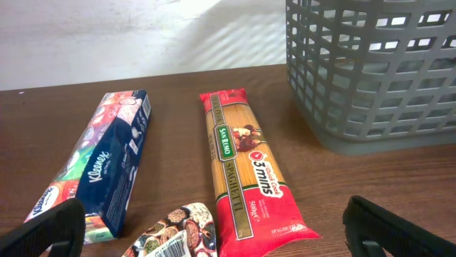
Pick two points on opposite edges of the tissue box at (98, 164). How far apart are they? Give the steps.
Actual size: about 8.7 cm
Opposite edges: (74, 149), (133, 186)
Size in pixels = sqrt((133 - 74)^2 + (186 - 149)^2) = 70 px
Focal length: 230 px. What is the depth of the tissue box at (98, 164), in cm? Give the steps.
Depth = focal length * actual size / size in pixels = 230 * 8.7 / 70 = 28.6 cm
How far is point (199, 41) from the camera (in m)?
0.555
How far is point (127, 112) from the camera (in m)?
0.355
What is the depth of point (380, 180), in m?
0.300
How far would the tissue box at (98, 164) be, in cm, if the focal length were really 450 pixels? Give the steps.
Depth = focal length * actual size / size in pixels = 450 * 8.7 / 70 = 55.9 cm
